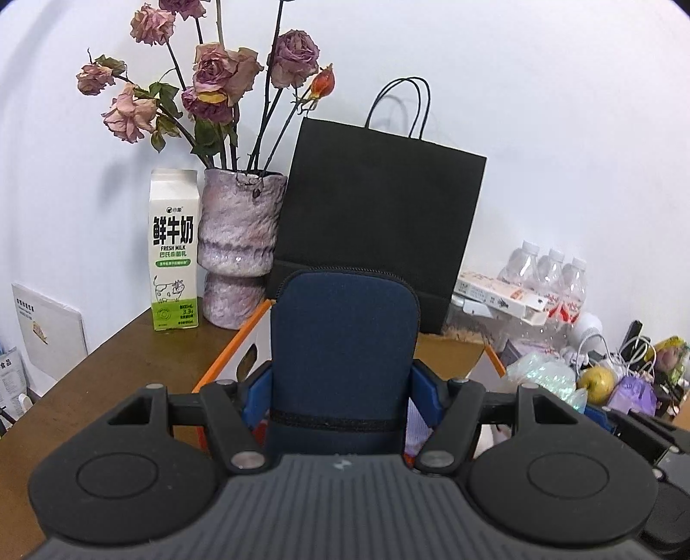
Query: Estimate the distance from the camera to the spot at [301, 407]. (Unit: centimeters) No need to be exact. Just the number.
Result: 13
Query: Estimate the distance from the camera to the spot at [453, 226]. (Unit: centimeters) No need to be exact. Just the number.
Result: 39
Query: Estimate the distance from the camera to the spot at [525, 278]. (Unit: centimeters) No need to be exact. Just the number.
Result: 50
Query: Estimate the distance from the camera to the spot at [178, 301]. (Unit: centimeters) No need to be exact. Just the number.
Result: 42
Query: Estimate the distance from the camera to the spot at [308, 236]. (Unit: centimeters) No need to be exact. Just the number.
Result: 42
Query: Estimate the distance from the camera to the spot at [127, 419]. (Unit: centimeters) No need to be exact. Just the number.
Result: 7
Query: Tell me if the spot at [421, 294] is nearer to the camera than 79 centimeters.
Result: Yes
